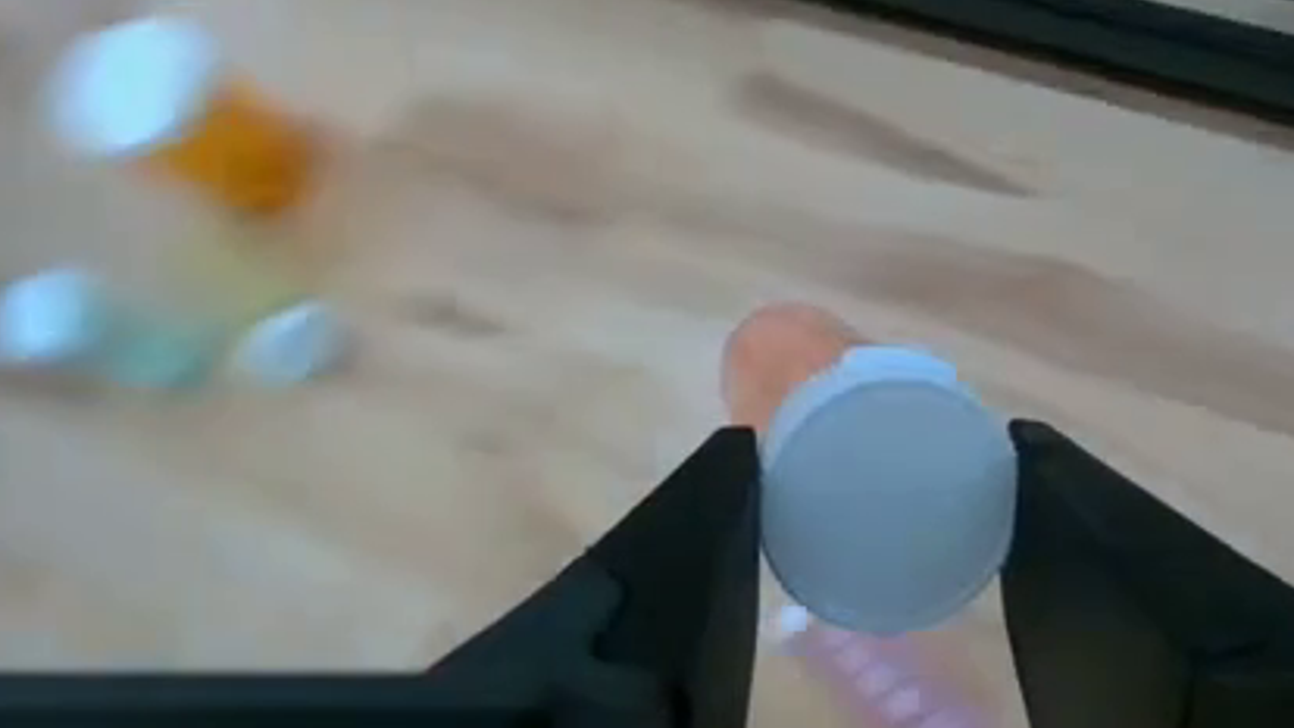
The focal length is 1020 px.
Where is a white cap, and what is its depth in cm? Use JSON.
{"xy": [892, 460], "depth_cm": 9.9}
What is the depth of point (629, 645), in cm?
6.3
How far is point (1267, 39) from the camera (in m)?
0.31
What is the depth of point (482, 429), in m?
0.33
